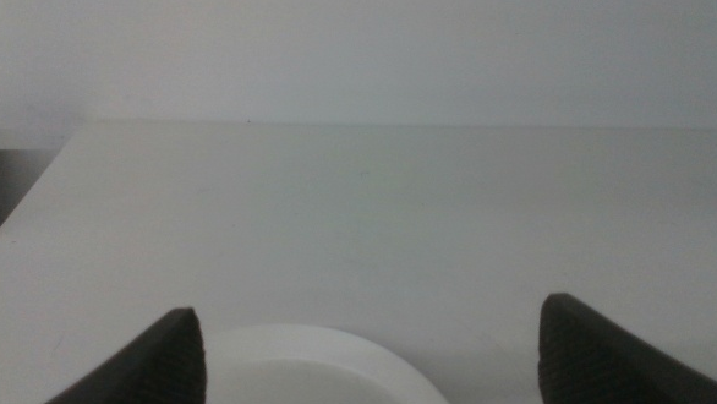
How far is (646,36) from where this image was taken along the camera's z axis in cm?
63.0

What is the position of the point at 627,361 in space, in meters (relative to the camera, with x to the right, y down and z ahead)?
(0.042, 0.025, 0.086)

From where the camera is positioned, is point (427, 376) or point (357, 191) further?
point (357, 191)

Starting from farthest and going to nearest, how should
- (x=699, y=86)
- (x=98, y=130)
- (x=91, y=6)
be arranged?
(x=699, y=86), (x=98, y=130), (x=91, y=6)

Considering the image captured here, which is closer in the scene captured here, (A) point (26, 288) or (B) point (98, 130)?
(A) point (26, 288)

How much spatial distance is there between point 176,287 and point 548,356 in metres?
0.32

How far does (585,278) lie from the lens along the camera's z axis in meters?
0.40

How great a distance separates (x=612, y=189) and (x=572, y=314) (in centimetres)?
48.1

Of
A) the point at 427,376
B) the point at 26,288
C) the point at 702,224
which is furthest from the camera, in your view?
the point at 702,224

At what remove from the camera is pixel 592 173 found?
56.6 cm

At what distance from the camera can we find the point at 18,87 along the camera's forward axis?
606mm

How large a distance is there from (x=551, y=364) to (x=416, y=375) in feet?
0.64

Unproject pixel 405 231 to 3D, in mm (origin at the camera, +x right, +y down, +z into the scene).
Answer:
(39, 25, 456)

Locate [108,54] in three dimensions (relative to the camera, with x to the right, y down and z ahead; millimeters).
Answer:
(-267, -157, 597)

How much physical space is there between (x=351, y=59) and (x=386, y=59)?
3.9cm

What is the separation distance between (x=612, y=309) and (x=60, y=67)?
58.2 cm

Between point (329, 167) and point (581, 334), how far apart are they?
47.0 cm

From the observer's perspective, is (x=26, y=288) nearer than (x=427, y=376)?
No

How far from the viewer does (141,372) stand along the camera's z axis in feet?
0.29

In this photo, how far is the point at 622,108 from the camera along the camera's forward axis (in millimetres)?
671

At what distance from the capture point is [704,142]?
65.2 centimetres

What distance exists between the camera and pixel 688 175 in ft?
1.86

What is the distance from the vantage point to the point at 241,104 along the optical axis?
24.96 inches
